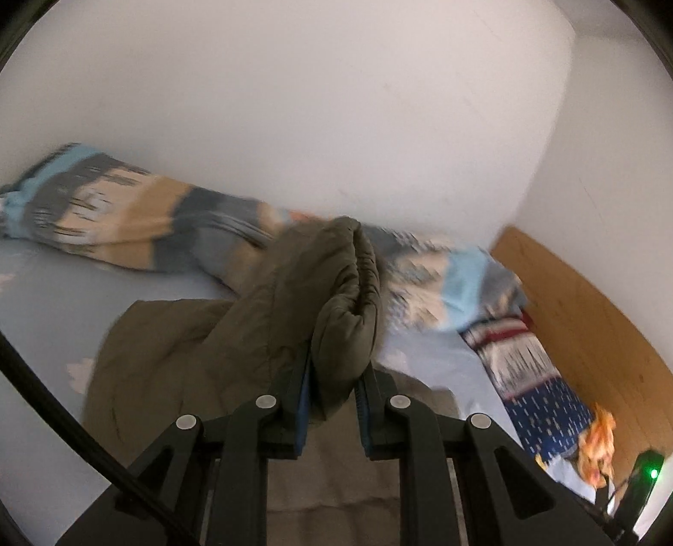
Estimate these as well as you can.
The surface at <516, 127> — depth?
I'd estimate 91.0 cm.

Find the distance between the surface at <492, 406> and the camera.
About 51.7 cm.

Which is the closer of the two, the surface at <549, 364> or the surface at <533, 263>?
The surface at <549, 364> is the nearer one.

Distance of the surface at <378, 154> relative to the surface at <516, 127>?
Roughly 75.2 cm.

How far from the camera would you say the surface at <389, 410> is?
Somewhere near 7.3 cm.

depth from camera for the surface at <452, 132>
Depth: 90.3 cm.

